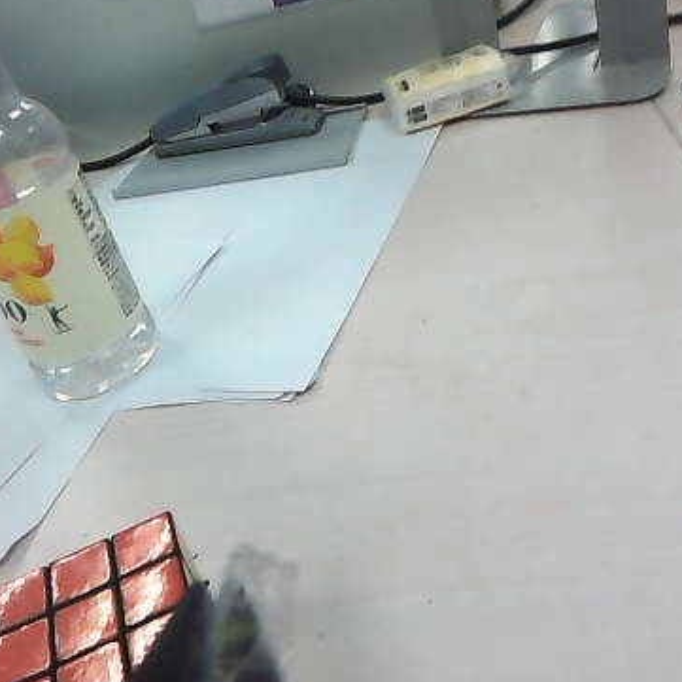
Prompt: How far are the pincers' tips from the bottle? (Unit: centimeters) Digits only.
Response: 30.3

